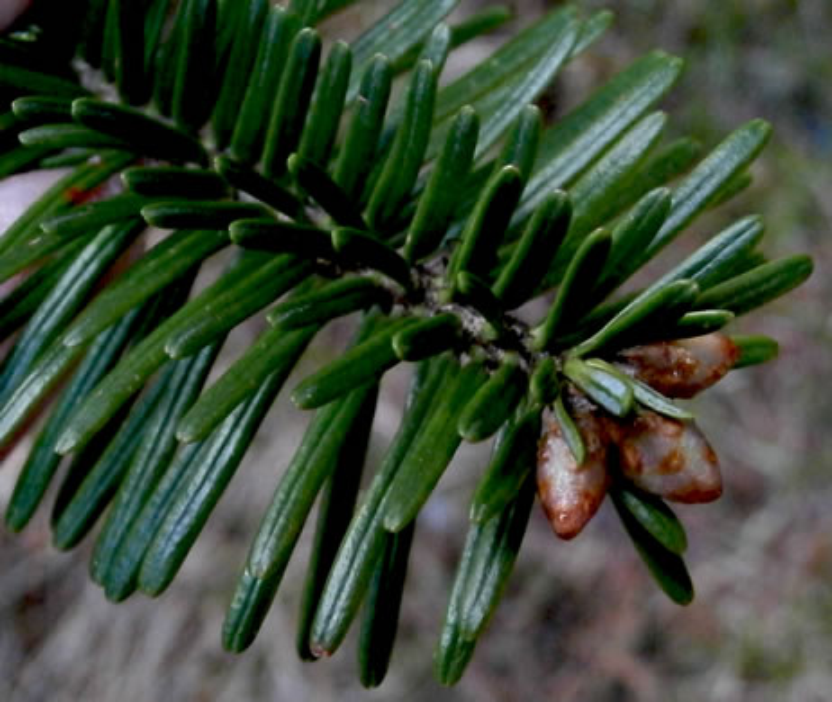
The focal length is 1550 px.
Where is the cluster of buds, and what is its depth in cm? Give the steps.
Location: (634, 436)
Edges: (546, 512), (737, 348)
Apparent size = √((737 - 546)² + (512 - 348)²) = 252 px
True size ≈ 1.6 cm
Distance = focal length × true size / apparent size = 1550 × 1.6 / 252 = 9.8 cm
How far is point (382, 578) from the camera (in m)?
0.110
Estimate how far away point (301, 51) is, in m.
0.108
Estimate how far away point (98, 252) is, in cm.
11.5
